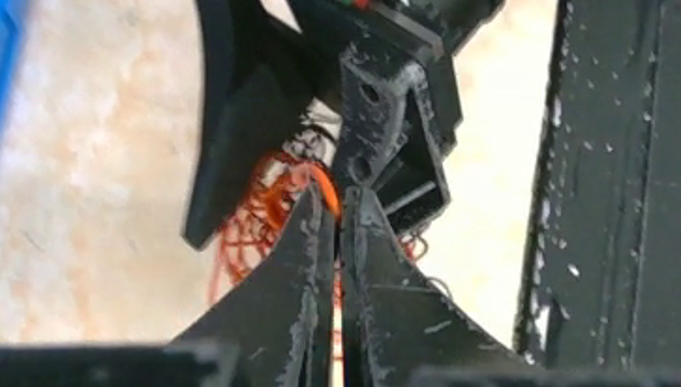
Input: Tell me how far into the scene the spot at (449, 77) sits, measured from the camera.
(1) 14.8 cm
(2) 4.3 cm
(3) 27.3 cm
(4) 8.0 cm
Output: (3)
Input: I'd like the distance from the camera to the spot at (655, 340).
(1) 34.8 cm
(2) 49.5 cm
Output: (2)
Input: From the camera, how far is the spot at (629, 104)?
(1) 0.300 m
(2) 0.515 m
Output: (2)
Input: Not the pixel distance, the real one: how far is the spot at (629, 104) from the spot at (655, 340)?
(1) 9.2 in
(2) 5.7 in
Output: (2)
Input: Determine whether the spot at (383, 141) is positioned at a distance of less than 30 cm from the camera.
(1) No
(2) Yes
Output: (2)
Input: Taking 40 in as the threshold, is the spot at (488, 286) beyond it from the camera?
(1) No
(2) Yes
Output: (1)
